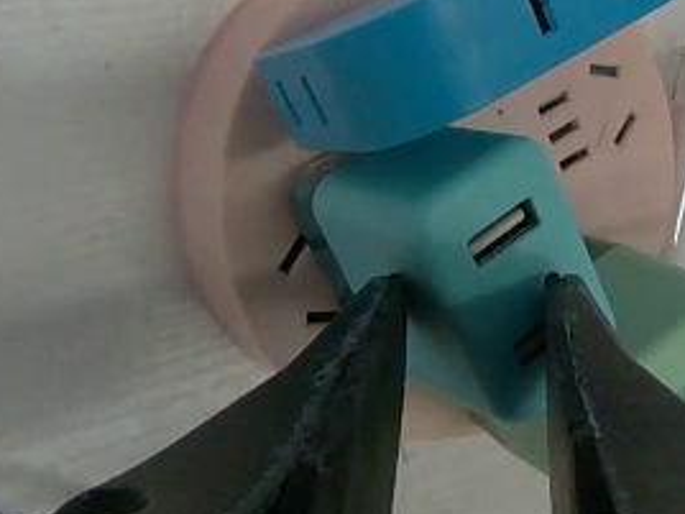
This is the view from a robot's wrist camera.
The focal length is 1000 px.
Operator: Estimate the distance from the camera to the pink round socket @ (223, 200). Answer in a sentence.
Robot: The picture puts the pink round socket @ (223, 200) at a depth of 18.1 centimetres.
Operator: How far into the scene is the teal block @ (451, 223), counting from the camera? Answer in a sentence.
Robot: The teal block @ (451, 223) has a depth from the camera of 13.7 centimetres.
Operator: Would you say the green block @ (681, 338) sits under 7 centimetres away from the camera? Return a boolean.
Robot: false
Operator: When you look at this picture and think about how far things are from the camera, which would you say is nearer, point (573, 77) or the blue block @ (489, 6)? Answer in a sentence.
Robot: Of the blue block @ (489, 6) and point (573, 77), the one nearer the lens is the blue block @ (489, 6).
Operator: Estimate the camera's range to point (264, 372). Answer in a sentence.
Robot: Along the camera's viewing axis, point (264, 372) is 21.0 centimetres out.
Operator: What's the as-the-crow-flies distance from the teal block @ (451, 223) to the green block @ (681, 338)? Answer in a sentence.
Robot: A straight line from the teal block @ (451, 223) to the green block @ (681, 338) would be 4.9 centimetres long.
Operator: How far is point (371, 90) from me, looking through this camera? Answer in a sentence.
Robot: From where the picture was taken, point (371, 90) is about 12.3 centimetres away.
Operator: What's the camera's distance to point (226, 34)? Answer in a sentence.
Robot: The camera sees point (226, 34) at a depth of 19.3 centimetres.
